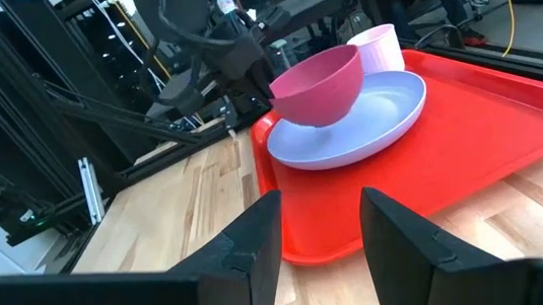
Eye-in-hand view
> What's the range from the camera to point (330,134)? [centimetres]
about 52.1 cm
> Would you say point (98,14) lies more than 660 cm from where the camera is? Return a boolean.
false
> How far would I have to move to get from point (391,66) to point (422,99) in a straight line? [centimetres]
about 17.1 cm
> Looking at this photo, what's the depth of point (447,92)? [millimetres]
about 471 mm
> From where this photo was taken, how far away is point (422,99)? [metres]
about 0.410 m
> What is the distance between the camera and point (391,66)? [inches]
about 22.0 in
